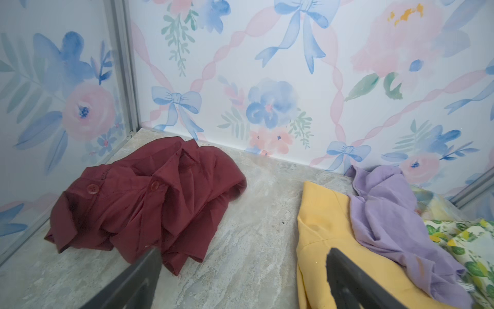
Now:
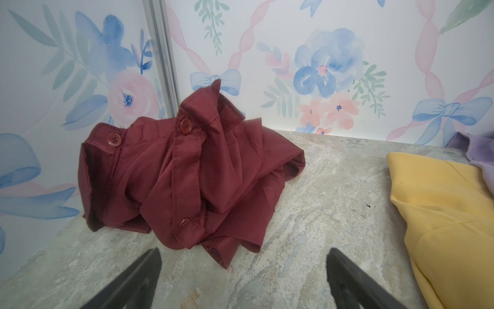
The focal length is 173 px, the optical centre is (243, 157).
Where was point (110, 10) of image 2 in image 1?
[71, 27]
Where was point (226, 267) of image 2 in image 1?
[177, 275]
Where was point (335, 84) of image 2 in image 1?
[277, 120]
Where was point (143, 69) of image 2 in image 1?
[101, 80]
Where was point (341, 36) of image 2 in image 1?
[284, 87]
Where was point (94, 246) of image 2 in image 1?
[58, 264]
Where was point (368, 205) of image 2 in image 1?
[283, 222]
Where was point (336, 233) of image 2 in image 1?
[258, 244]
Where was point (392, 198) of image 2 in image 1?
[298, 217]
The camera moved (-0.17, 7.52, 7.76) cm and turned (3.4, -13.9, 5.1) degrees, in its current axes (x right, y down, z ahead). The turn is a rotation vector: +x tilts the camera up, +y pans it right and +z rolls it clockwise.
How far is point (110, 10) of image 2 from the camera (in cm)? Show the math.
In image 1: (71, 27)
Lens distortion: small, but non-square pixels can throw off triangulation
Depth by eye ≈ 31.3 cm
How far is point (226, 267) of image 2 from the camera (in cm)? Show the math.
In image 1: (177, 275)
Lens distortion: small, but non-square pixels can throw off triangulation
Depth by eye ≈ 18.8 cm
